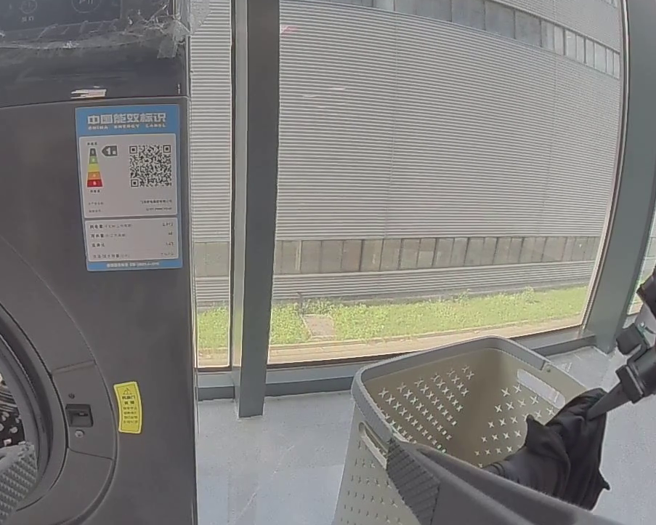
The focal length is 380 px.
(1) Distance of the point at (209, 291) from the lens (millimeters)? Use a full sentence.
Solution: The range from the camera to the point at (209, 291) is 951mm.
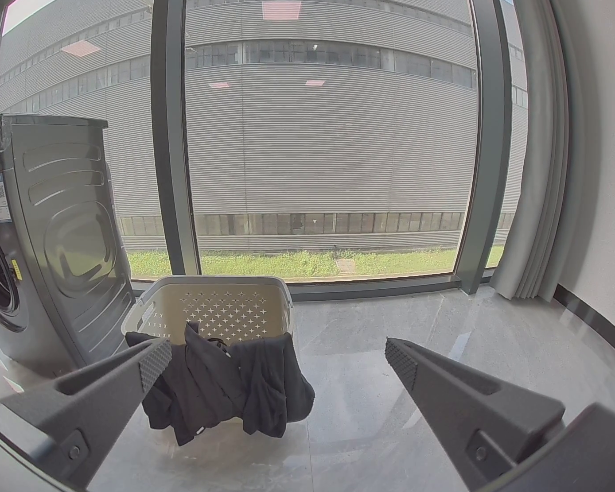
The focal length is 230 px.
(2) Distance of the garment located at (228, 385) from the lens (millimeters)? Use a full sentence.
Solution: The range from the camera to the garment located at (228, 385) is 408mm.
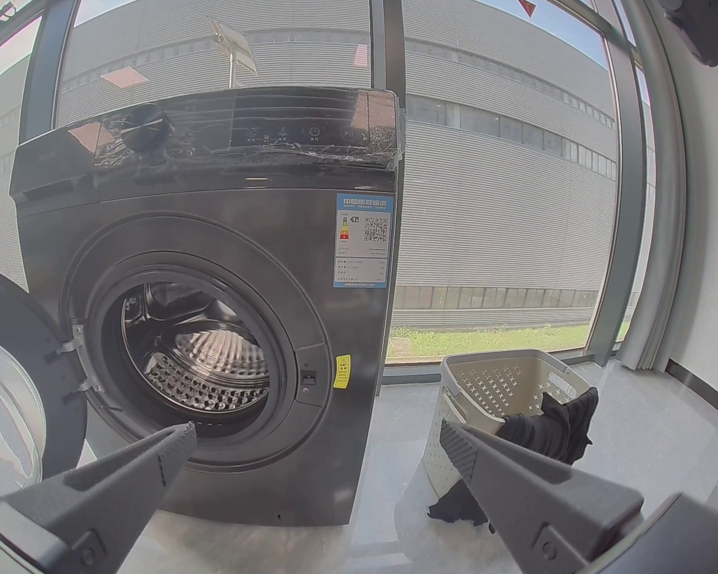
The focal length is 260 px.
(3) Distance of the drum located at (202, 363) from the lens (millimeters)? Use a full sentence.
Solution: The range from the camera to the drum located at (202, 363) is 579mm.
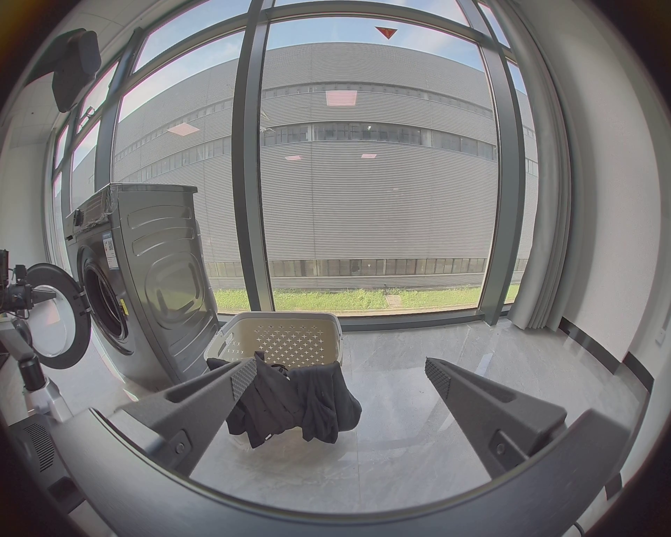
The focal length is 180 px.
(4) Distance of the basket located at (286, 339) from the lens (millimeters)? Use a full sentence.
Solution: The range from the camera to the basket located at (286, 339) is 655mm.
